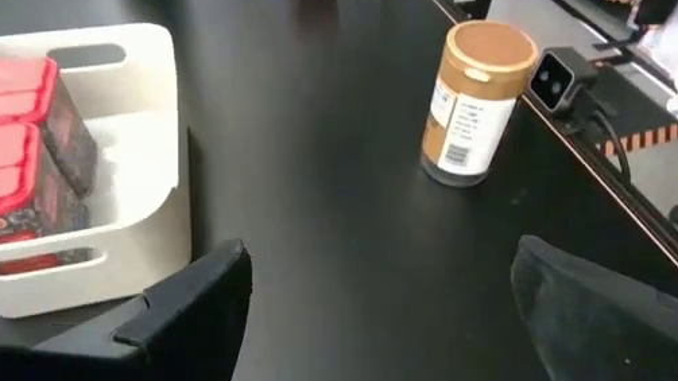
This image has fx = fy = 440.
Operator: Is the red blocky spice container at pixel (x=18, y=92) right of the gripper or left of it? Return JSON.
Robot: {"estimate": "left"}
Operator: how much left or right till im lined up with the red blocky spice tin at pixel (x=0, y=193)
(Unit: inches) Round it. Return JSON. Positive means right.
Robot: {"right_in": -7}
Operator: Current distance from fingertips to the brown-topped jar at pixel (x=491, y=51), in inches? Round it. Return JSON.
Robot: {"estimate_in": 8}
